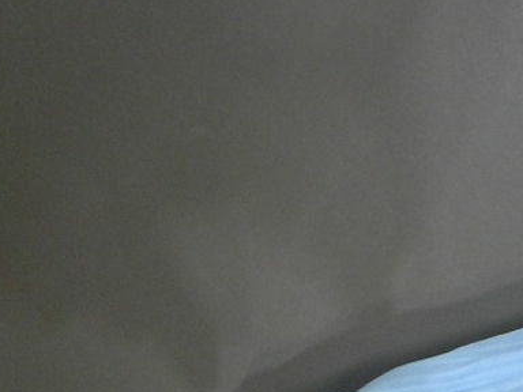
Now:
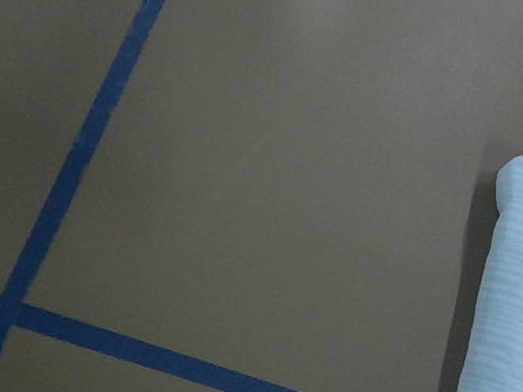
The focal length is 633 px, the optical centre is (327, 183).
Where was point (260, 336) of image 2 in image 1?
out of view
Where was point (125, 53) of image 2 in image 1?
out of view
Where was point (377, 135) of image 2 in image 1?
out of view
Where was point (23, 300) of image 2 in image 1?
out of view
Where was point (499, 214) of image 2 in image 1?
out of view
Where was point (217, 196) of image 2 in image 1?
out of view
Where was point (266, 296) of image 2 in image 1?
out of view
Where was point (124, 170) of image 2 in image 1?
out of view
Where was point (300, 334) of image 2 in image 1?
out of view
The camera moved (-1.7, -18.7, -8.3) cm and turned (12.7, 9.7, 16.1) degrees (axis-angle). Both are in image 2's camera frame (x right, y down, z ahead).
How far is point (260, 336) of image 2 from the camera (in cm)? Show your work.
In image 1: out of view, so can't triangulate
Estimated depth ≈ 30.3 cm
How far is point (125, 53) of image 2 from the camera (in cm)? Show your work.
In image 1: out of view, so can't triangulate
Estimated depth ≈ 31.4 cm
